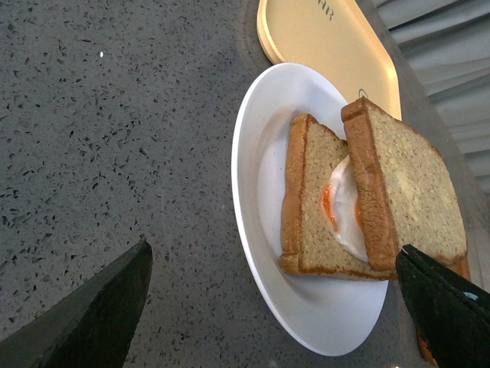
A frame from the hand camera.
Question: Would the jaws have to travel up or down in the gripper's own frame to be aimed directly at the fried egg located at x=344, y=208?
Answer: down

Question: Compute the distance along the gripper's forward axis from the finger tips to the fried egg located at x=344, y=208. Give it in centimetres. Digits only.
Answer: 9.9

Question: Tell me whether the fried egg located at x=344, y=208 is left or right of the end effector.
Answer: right

